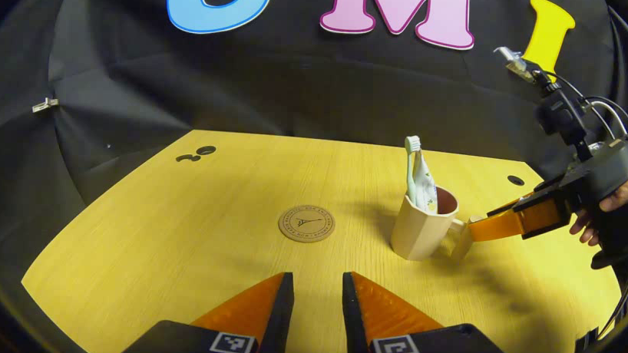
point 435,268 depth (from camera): 0.29 metres
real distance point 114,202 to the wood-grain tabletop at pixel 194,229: 0.23 metres
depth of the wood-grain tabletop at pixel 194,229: 0.36 metres
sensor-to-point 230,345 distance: 0.07 metres
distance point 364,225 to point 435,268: 0.14 metres
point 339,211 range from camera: 0.41 metres
